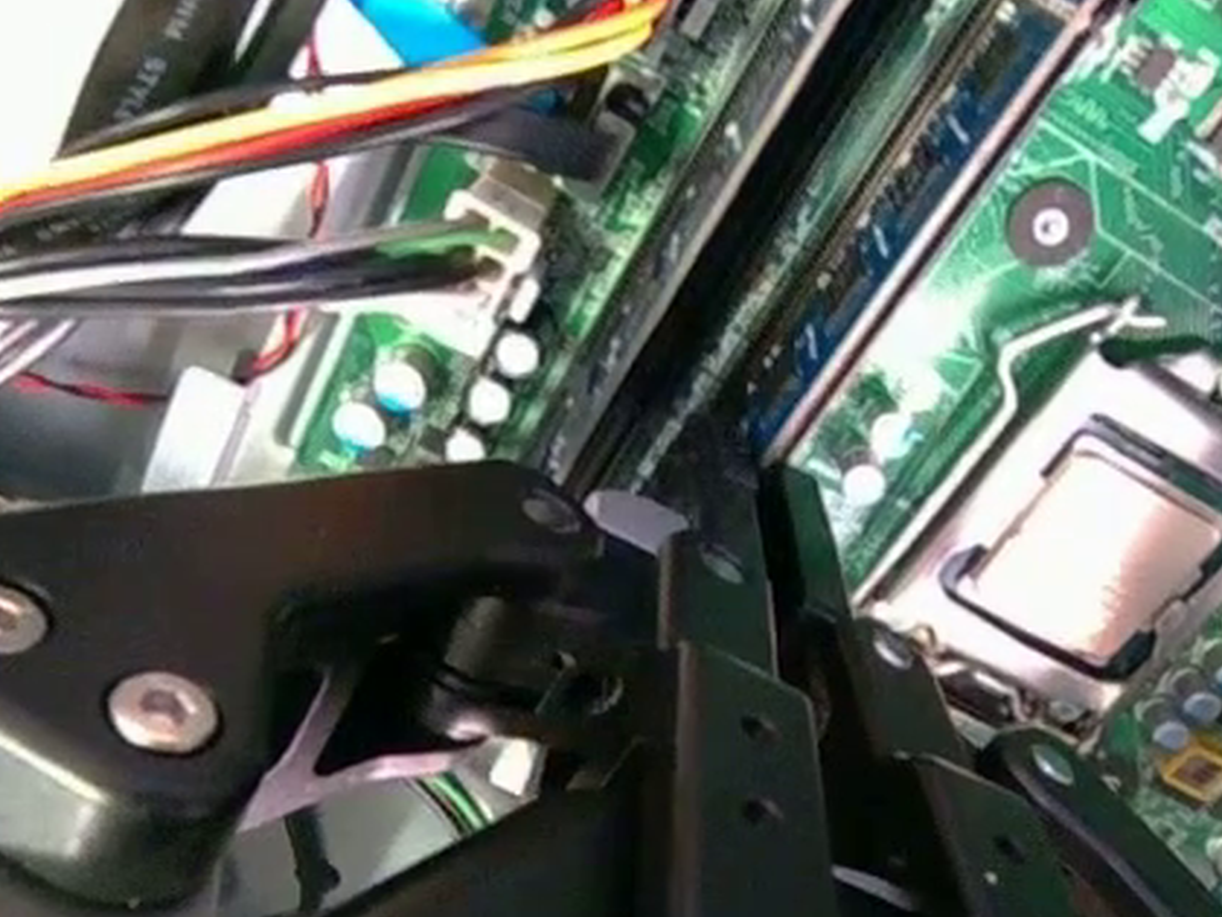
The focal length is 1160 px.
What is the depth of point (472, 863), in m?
0.078
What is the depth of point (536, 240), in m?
0.143
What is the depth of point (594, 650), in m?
0.113
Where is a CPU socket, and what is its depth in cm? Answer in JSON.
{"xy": [1066, 572], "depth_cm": 18.3}
